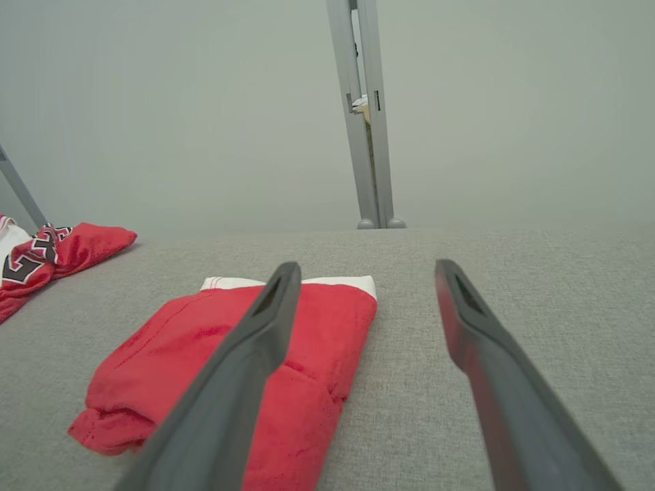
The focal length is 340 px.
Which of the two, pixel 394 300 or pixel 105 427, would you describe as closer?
pixel 105 427

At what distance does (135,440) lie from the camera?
18.5 cm

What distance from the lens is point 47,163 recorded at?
3.082ft

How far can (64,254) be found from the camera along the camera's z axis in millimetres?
465

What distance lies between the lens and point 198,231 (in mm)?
909

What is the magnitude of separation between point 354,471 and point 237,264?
10.74 inches

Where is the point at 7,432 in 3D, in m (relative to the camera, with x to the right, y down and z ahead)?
(-0.238, 0.139, 0.255)

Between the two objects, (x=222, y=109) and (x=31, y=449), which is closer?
(x=31, y=449)

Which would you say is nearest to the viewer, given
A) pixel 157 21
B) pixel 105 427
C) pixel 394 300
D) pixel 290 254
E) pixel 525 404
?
pixel 525 404

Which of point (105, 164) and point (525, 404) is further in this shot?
point (105, 164)

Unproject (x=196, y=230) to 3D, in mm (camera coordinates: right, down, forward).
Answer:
(-340, -39, 911)

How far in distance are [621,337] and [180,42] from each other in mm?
816

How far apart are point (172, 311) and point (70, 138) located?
0.866 meters

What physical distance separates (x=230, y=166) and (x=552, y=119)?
65.6 cm

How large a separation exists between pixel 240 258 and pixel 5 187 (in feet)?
3.196

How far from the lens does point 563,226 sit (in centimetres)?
36.0

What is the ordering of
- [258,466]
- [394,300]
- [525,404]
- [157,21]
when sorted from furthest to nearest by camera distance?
[157,21]
[394,300]
[258,466]
[525,404]

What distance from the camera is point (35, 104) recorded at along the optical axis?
33.36 inches

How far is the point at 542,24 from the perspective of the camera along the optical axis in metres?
0.488

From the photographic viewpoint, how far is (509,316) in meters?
0.252

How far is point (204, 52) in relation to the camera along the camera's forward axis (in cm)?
66.8

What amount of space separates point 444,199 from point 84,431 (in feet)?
2.124

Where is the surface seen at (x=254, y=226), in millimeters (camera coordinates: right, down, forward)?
(-179, -48, 848)
